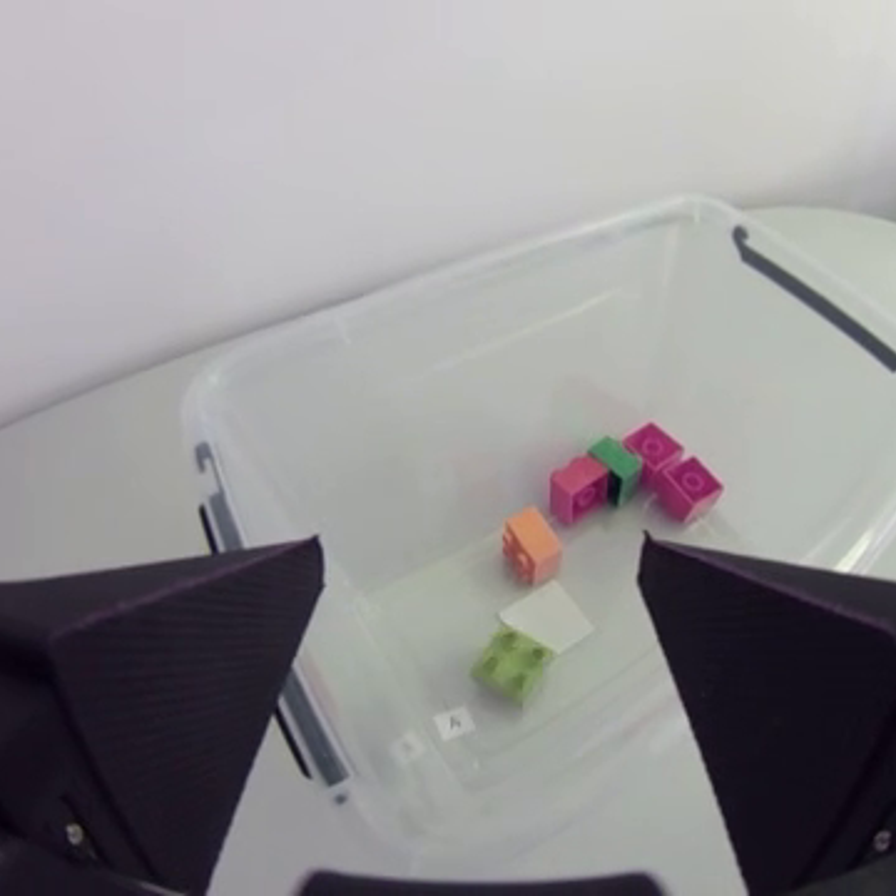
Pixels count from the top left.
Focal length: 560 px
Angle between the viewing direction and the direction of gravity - 39°
